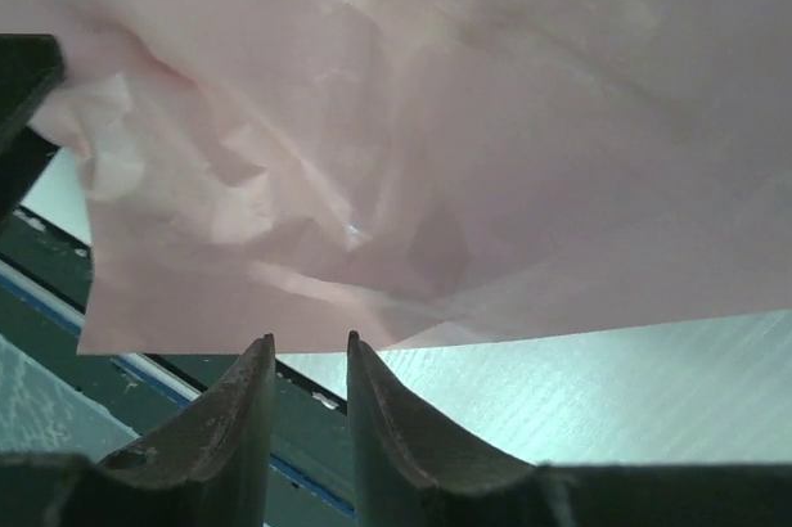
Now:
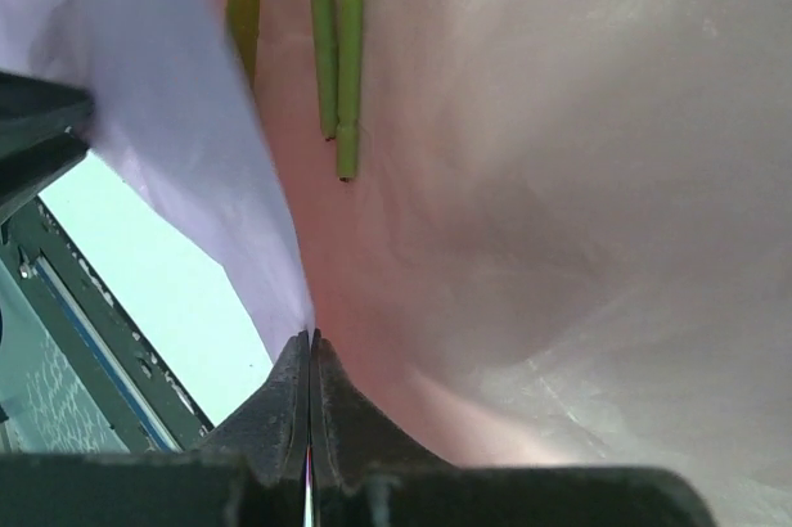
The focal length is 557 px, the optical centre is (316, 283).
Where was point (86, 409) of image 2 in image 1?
[41, 388]
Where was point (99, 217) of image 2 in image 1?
hidden
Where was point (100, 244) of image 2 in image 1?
hidden
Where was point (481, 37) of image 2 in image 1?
out of view
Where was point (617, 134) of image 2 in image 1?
out of view
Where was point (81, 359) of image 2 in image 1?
[20, 324]
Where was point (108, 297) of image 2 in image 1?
[34, 222]
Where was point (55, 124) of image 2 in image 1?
moved
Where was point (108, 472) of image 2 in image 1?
on the gripper
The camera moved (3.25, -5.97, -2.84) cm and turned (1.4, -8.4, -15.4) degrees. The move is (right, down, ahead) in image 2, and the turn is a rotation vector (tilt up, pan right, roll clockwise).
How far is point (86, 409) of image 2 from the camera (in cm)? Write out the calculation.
Same point in image 1: (41, 388)
Lens distortion: small
Without the rotation = (41, 388) rotated by (-1.4, 8.4, 15.4) degrees = (117, 333)
Disparity in y = 333 − 409 = -76 px
Pixels from centre = 333 − 283 = 50 px
Depth = (focal length × move down − pixels from centre × move ahead) / disparity = (557 × (-5.97) − 50 × (-2.84)) / (-76) = (-3325.29 − (-142)) / (-76) = -3183.29 / (-76) = 41.9 cm
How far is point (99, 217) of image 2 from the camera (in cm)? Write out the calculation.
Same point in image 1: hidden, so can't triangulate
Depth ≈ 28.4 cm
